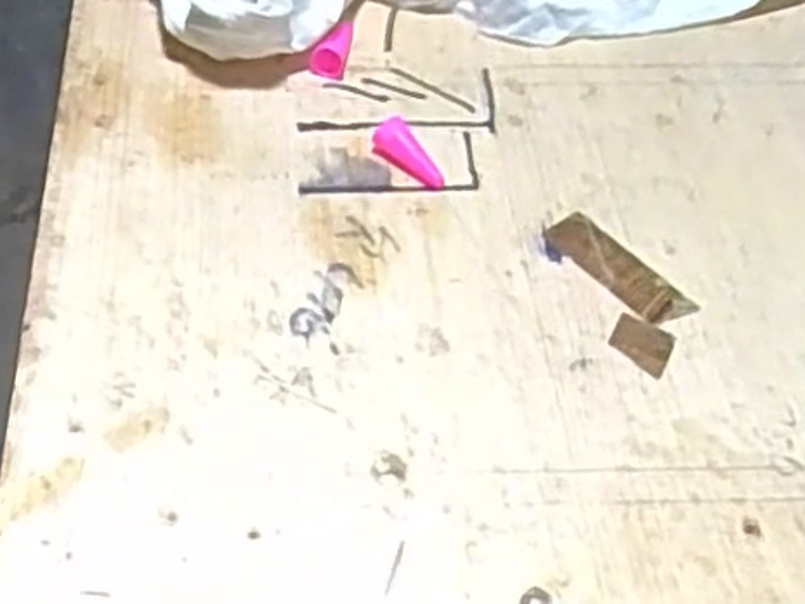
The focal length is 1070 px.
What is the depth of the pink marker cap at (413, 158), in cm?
43.3
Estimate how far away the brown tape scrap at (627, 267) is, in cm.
40.2
